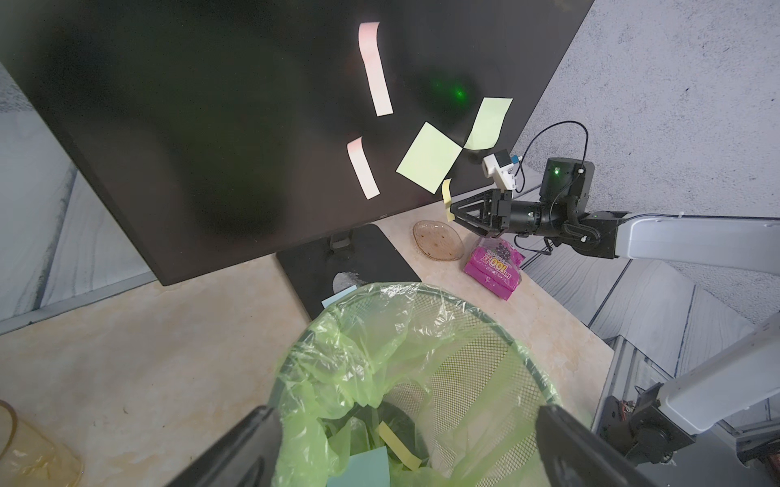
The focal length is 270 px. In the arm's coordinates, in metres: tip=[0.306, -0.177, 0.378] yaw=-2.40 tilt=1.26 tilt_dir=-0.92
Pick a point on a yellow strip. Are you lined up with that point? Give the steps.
Yellow strip: at (410, 460)
Going straight down, the gripper lands: below the image
Error right in the image ~ 0.120 m
Error up in the image ~ 0.041 m
Image right, in the arm's axes = (cos(yaw), sin(yaw)) = (cos(-2.40), sin(-2.40)) = (-0.737, -0.675)
Image up, in the arm's axes = (-sin(yaw), cos(yaw)) = (0.675, -0.737)
Move = error right * image right + error up * image up = 0.120 * (-0.737, -0.675) + 0.041 * (0.675, -0.737) = (-0.061, -0.111) m
Target = tip + move = (0.306, -0.177) + (-0.061, -0.111) = (0.245, -0.288) m
Length of the move = sqrt((-0.061)**2 + (-0.111)**2) = 0.127 m
Lined up (within 0.02 m)? 0.127 >= 0.02, so no
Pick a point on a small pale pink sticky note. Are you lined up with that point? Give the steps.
Small pale pink sticky note: at (367, 33)
Going straight down, the gripper lands: below the image
Error right in the image ~ -0.038 m
Error up in the image ~ 0.261 m
Image right, in the arm's axes = (cos(yaw), sin(yaw)) = (cos(-2.40), sin(-2.40)) = (-0.737, -0.675)
Image up, in the arm's axes = (-sin(yaw), cos(yaw)) = (0.675, -0.737)
Move = error right * image right + error up * image up = -0.038 * (-0.737, -0.675) + 0.261 * (0.675, -0.737) = (0.204, -0.167) m
Target = tip + move = (0.306, -0.177) + (0.204, -0.167) = (0.510, -0.344) m
Length of the move = sqrt(0.204**2 + (-0.167)**2) = 0.264 m
Lined up (within 0.02 m)? 0.264 >= 0.02, so no
